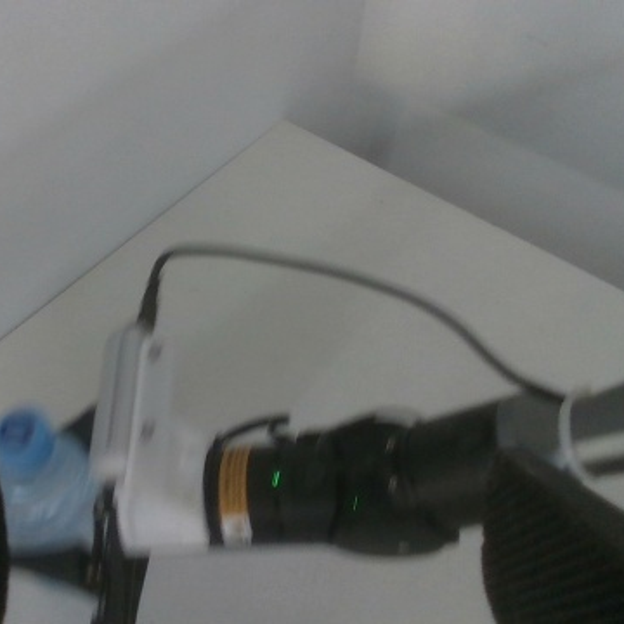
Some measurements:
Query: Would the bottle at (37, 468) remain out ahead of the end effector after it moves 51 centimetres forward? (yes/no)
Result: No.
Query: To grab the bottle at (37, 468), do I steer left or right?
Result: Left.
